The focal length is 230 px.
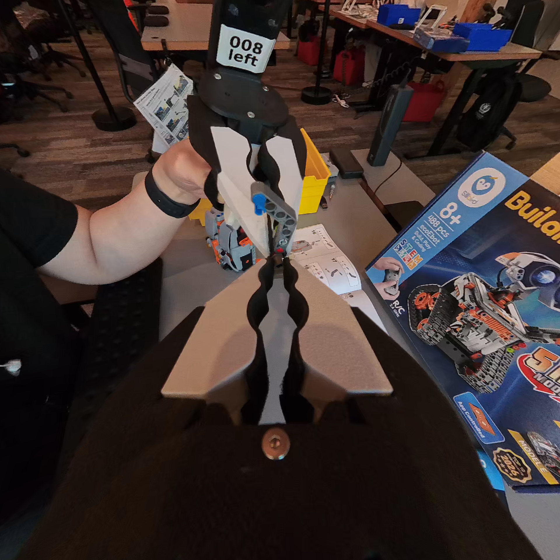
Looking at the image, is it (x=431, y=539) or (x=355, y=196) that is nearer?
(x=431, y=539)

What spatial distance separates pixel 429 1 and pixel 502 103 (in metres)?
0.960

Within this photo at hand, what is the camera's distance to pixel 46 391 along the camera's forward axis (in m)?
0.279

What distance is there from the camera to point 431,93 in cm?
236.5

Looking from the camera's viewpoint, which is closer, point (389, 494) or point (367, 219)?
point (389, 494)

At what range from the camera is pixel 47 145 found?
206.3 cm

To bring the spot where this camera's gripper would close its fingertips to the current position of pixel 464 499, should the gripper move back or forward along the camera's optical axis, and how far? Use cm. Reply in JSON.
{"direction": "back", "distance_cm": 10.9}

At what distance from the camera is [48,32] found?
2.783 metres

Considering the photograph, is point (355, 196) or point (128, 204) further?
point (355, 196)

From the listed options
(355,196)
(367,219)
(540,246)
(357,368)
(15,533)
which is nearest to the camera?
(357,368)

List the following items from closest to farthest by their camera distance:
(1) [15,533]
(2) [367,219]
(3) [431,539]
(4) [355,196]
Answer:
(3) [431,539] < (1) [15,533] < (2) [367,219] < (4) [355,196]

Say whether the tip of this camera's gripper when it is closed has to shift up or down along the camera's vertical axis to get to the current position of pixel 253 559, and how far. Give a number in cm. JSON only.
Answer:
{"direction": "down", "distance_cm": 5.7}

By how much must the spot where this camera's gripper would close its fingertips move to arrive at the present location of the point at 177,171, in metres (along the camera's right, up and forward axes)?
(-0.094, 0.087, 0.064)

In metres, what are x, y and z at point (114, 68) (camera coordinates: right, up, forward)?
(-2.387, 3.047, 3.383)

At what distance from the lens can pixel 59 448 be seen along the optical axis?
288mm

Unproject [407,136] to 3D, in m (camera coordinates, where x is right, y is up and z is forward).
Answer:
(1.298, 1.455, 2.389)

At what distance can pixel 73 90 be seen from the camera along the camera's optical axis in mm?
2811

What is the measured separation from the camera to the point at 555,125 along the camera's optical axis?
2.668 metres

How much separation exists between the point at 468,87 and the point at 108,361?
2.681 m

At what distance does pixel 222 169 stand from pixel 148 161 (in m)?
2.284

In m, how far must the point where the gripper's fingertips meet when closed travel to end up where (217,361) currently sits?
0.091

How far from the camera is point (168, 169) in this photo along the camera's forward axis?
227 millimetres

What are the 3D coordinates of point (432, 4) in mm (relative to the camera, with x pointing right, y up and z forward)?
(1159, 2093, 1787)

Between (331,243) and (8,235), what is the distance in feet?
1.542

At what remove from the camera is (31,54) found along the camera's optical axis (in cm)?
239.8

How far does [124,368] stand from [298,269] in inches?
12.64

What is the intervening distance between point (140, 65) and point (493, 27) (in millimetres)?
2537
